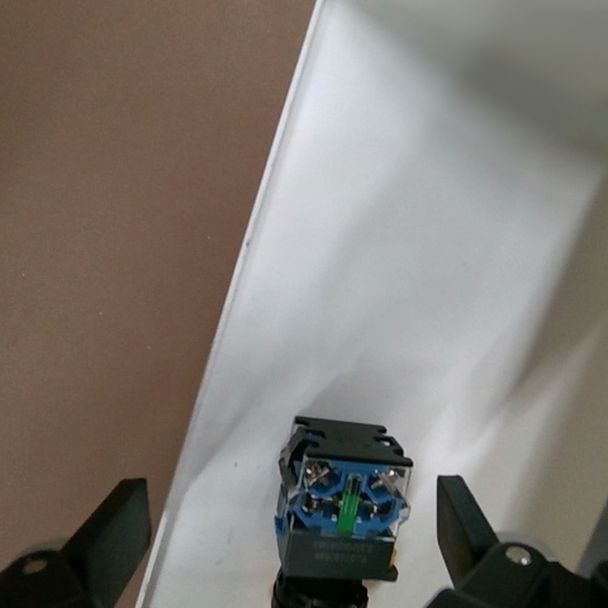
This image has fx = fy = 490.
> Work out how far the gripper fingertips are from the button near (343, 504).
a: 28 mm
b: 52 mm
a
